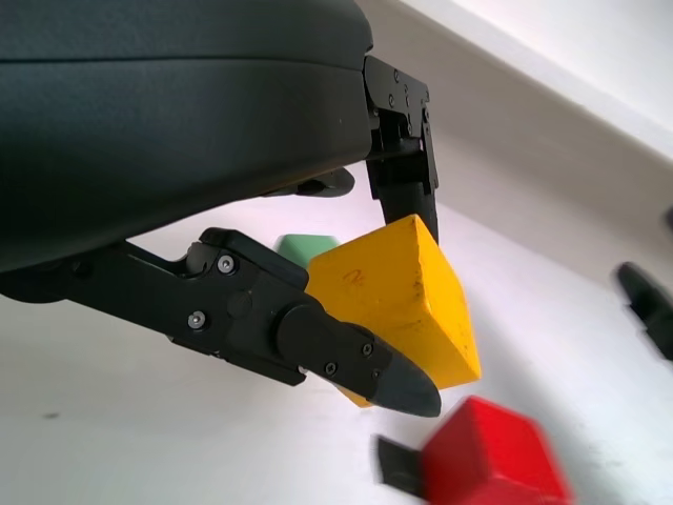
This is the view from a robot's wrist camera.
What is the depth value of the spot at x=277, y=448, in mm? Tell me briefly.
The depth is 182 millimetres.
Which is farther out, the spot at x=572, y=25 or the spot at x=534, y=406? Tell me briefly.
The spot at x=572, y=25 is further.
In the actual world, the spot at x=343, y=405 is how far from the spot at x=277, y=448, in mm? Tell me briefly.
My estimate is 47 millimetres.
Tell me by how much the spot at x=357, y=436 is farther from the camera than the spot at x=55, y=453. [mm] Tell me briefly.
The gap is 63 millimetres.
Distance of the spot at x=343, y=405 from the lens, in mm? Tell me briefly.
Maybe 218 millimetres.
What's the z-distance of the spot at x=646, y=29 from the camera, in mm? Tell me briefly.
Maybe 463 millimetres.
